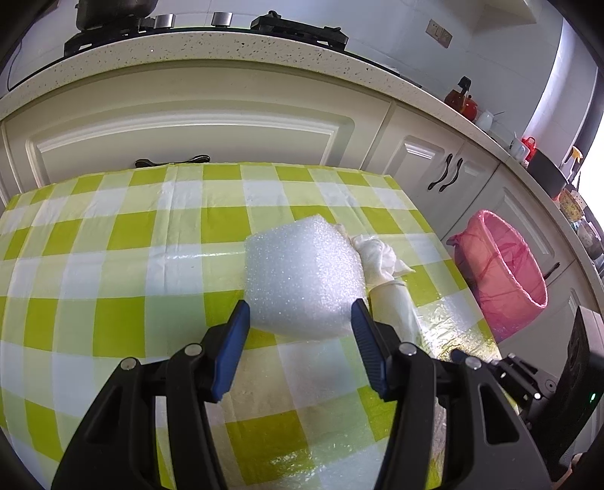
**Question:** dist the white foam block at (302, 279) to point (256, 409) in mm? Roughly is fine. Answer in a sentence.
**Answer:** The vector from the white foam block at (302, 279) to point (256, 409) has a length of 120 millimetres.

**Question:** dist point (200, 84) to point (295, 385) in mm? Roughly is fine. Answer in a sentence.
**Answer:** The vector from point (200, 84) to point (295, 385) has a length of 370 millimetres.

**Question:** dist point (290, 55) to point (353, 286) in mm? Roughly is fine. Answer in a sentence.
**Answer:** The vector from point (290, 55) to point (353, 286) has a length of 293 millimetres.

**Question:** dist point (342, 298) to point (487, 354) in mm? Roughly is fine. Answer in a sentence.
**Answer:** The vector from point (342, 298) to point (487, 354) has a length of 300 millimetres.

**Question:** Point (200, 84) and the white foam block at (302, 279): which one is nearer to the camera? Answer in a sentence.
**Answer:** Of point (200, 84) and the white foam block at (302, 279), nearest the camera position is the white foam block at (302, 279).

